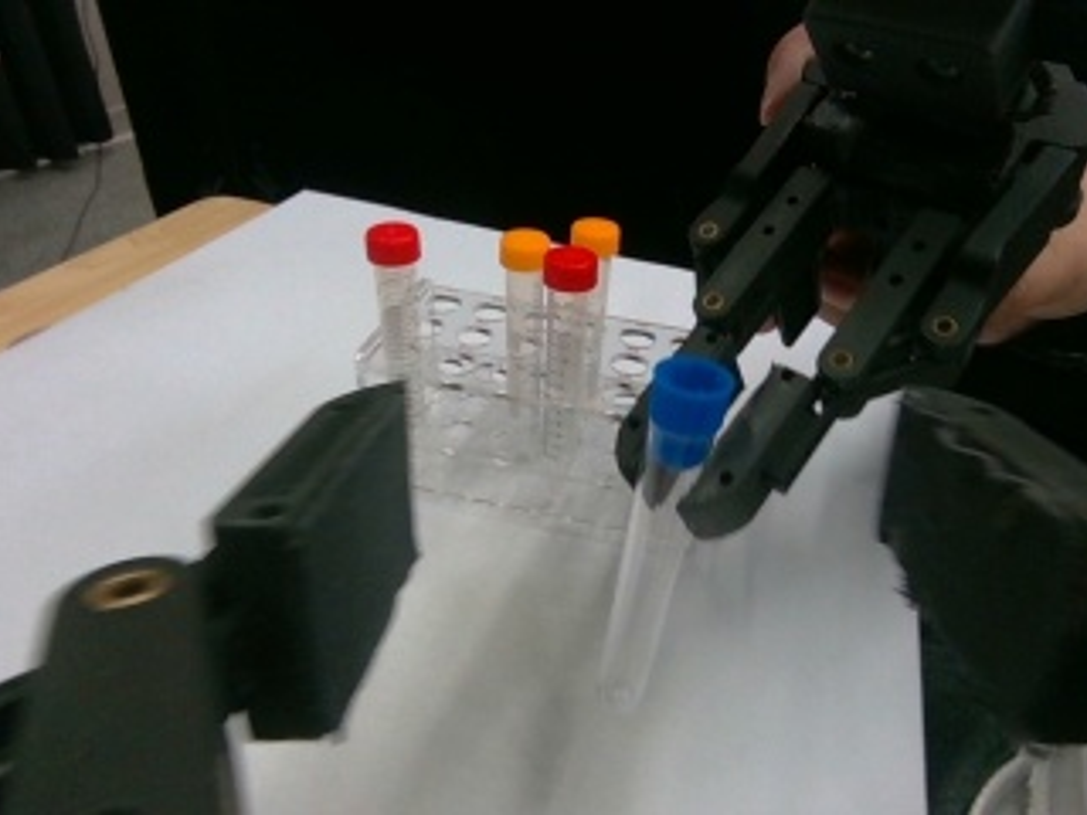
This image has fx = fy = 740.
Q1. wondering how long the blue cap at [694, 382] is
A1. Looks like 24 mm.

Q2. How wide should I open the fingers to get around the blue cap at [694, 382]?
A2. Just about 14 mm.

Q3. Looking at this photo, what's the depth of the blue cap at [694, 382]?
A3. The blue cap at [694, 382] sits about 155 mm away.

